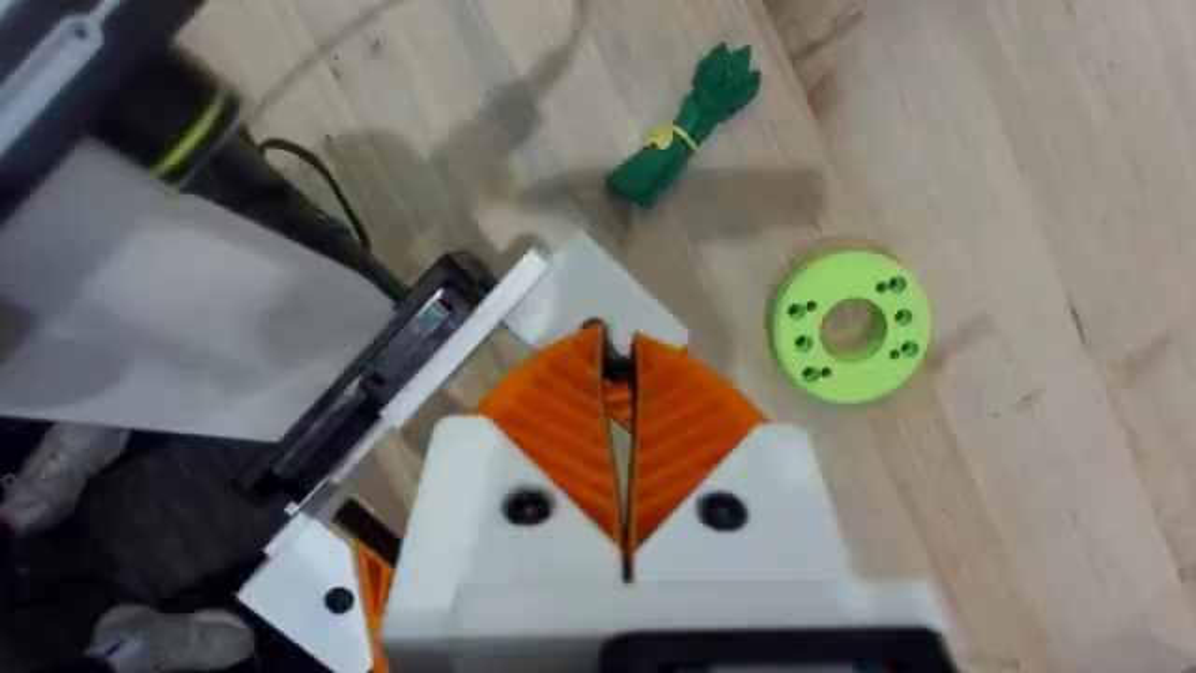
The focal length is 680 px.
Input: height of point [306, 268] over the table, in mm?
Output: It's 220 millimetres up.
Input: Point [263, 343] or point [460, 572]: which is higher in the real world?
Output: It's point [460, 572].
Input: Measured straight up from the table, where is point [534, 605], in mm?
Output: It's 320 millimetres up.
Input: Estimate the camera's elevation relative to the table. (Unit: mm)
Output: It's 399 millimetres up.
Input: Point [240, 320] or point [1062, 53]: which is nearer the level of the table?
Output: It's point [1062, 53].
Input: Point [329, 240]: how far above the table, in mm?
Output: Its height is 173 millimetres.
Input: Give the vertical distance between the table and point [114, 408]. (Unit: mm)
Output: It's 252 millimetres up.
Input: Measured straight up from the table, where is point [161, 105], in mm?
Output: It's 285 millimetres up.
